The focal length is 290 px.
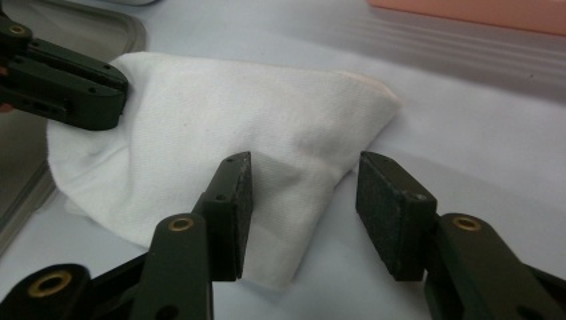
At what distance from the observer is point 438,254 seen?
2.58 inches

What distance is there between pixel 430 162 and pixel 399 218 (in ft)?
0.17

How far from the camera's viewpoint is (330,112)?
0.318 ft

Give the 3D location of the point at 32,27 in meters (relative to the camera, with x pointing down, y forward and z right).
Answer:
(-0.120, 0.262, -0.226)

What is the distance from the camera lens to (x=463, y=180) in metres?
0.10

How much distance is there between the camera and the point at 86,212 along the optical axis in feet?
0.40

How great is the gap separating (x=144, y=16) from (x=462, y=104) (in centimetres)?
21.5

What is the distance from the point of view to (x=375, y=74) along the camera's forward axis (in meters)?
0.13

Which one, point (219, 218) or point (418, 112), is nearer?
point (219, 218)

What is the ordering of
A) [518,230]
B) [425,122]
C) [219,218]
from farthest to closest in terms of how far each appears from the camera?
[425,122]
[518,230]
[219,218]

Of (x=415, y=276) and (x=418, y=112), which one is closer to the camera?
(x=415, y=276)

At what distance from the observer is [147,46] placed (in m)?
0.20

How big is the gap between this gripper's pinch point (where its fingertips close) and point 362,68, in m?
0.06

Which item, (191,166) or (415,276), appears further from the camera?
(191,166)

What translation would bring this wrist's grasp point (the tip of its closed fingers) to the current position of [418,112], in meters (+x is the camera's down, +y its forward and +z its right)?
(-0.026, 0.006, 0.047)

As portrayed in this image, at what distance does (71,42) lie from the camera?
230mm

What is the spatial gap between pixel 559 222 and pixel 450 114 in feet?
0.16

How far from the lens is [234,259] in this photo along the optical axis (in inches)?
2.79

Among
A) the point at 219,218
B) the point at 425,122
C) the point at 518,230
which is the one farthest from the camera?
the point at 425,122

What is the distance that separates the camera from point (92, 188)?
12.2 cm

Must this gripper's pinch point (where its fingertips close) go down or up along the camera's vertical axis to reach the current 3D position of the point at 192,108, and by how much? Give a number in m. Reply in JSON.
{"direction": "up", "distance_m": 0.025}

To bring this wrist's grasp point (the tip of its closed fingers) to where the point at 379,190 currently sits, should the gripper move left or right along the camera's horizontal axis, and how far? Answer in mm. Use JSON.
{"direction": "right", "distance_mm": 18}

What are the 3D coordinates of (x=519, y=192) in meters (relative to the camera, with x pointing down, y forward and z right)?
(0.011, 0.096, 0.079)

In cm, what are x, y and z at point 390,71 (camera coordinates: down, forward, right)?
(-4.0, 12.9, 4.8)

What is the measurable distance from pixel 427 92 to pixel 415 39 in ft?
0.10

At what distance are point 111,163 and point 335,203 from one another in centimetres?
9.8
